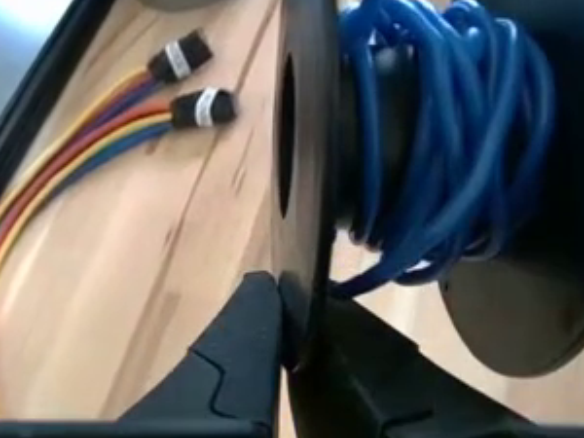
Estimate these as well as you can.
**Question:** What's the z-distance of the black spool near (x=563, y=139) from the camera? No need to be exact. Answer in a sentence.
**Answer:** The black spool near (x=563, y=139) is at a depth of 10cm.

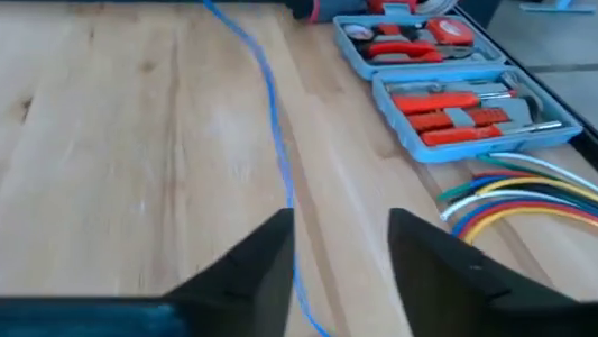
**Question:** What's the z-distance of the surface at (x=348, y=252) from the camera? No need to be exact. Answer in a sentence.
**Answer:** The surface at (x=348, y=252) is at a depth of 27cm.

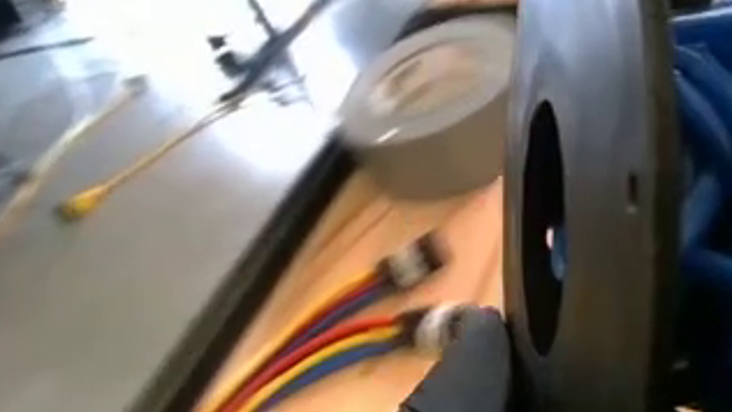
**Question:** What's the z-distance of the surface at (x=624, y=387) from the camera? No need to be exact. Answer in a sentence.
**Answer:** The surface at (x=624, y=387) is at a depth of 6cm.

